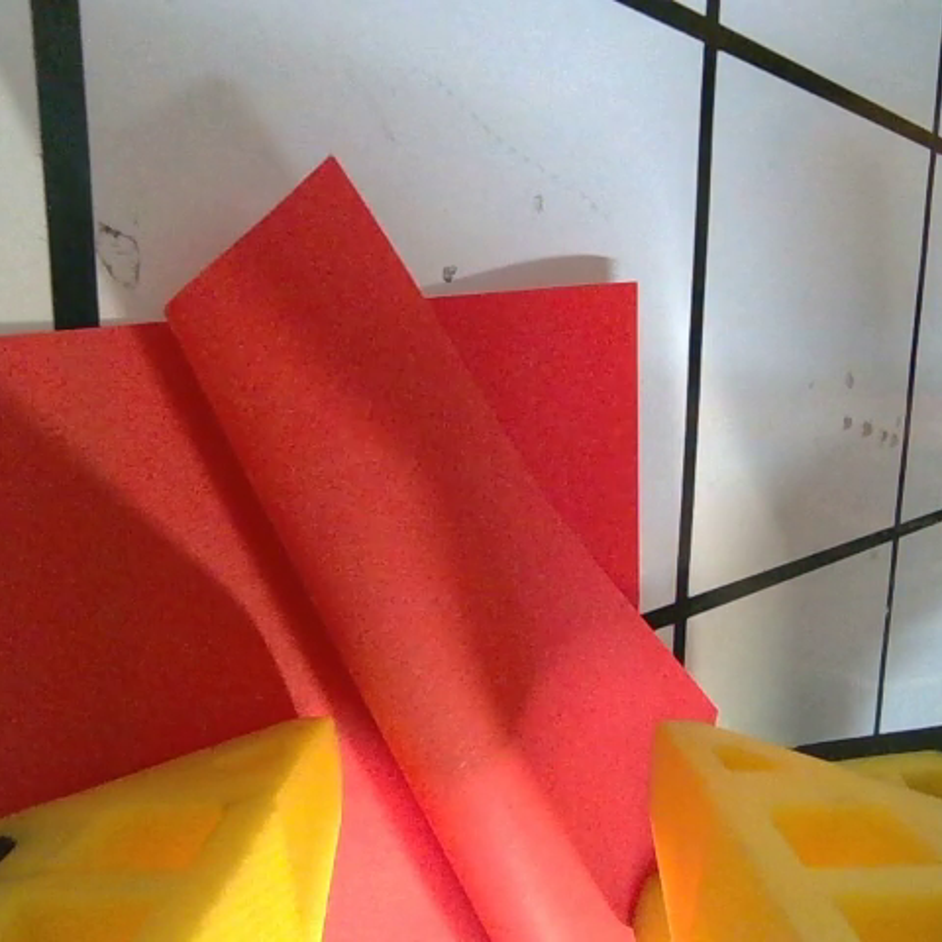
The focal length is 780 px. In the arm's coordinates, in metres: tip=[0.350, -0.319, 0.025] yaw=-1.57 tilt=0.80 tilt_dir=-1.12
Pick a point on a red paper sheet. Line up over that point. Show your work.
Red paper sheet: pixel (515, 685)
Spot straight below the gripper: (473, 749)
Error right in the picture ~ 0.007 m
Error up in the picture ~ 0.006 m
Picture right, in the arm's axes = (cos(yaw), sin(yaw)) = (cos(-1.57), sin(-1.57)) = (0.001, -1.000)
Picture up, in the arm's axes = (-sin(yaw), cos(yaw)) = (1.000, 0.001)
Move = error right * picture right + error up * picture up = 0.007 * (0.001, -1.000) + 0.006 * (1.000, 0.001) = (0.006, -0.007) m
Goal = tip + move = (0.350, -0.319) + (0.006, -0.007) = (0.356, -0.326) m
Distance to move = sqrt(0.006**2 + (-0.007)**2) = 0.009 m
Lined up already (within 0.02 m)? 0.009 < 0.02, so yes
